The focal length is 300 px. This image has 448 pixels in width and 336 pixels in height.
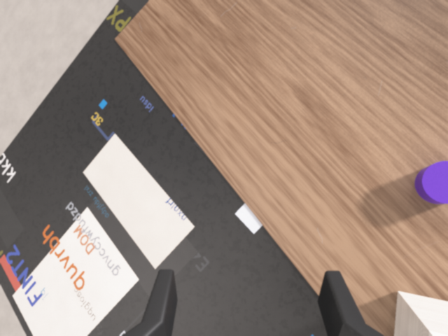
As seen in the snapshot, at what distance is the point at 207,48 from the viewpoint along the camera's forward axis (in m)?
0.33

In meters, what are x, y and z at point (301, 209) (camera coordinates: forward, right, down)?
(0.277, 0.073, 0.039)

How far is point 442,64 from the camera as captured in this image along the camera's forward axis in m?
0.25

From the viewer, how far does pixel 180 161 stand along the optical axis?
329 mm

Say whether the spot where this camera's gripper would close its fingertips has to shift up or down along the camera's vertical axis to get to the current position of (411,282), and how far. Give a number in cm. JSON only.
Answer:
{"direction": "down", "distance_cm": 3.9}

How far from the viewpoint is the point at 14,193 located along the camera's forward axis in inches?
16.25

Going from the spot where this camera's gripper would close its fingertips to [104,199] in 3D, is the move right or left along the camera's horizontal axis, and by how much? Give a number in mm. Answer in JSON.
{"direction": "left", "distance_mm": 155}

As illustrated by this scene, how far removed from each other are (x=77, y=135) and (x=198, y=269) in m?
0.23

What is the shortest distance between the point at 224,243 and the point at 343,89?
0.19m

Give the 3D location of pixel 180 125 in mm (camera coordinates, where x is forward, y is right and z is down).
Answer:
(335, -49, -48)

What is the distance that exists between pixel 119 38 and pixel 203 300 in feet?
1.08

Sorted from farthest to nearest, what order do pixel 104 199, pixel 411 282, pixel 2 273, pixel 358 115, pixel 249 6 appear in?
pixel 2 273 > pixel 104 199 > pixel 249 6 > pixel 358 115 > pixel 411 282

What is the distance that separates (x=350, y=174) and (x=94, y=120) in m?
0.31

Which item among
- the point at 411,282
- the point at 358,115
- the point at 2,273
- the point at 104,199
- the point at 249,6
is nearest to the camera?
the point at 411,282

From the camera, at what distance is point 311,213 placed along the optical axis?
0.898 feet

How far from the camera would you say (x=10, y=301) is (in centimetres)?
38.9

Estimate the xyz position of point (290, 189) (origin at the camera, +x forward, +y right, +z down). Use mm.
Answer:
(283, 64, 20)

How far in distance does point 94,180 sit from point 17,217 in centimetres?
13.6

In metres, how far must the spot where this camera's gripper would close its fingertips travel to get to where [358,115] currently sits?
0.20

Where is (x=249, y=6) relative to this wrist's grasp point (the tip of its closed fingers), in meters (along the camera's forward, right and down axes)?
(0.189, 0.017, -0.229)

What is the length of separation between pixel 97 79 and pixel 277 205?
0.28 m

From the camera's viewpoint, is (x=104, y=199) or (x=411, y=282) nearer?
(x=411, y=282)

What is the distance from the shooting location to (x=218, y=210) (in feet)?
1.01

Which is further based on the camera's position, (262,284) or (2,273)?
(2,273)

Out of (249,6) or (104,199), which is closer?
(249,6)

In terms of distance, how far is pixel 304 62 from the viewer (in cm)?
29.4

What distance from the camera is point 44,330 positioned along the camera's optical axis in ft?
1.19
